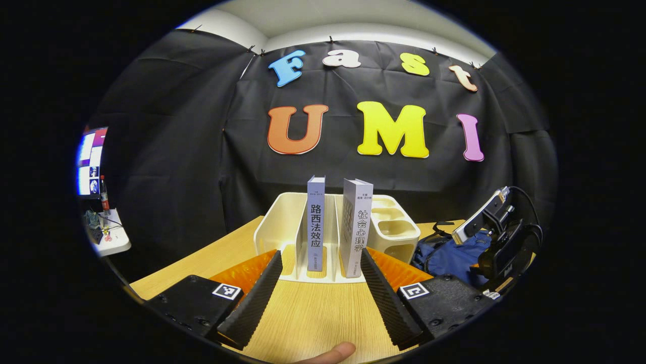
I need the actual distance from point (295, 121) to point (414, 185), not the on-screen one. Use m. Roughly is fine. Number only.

0.64

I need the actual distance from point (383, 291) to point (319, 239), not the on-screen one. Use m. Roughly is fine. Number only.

0.24

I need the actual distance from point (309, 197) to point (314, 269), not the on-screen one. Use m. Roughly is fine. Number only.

0.20

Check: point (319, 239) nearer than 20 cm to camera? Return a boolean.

False

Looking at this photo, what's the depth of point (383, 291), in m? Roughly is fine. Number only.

0.08

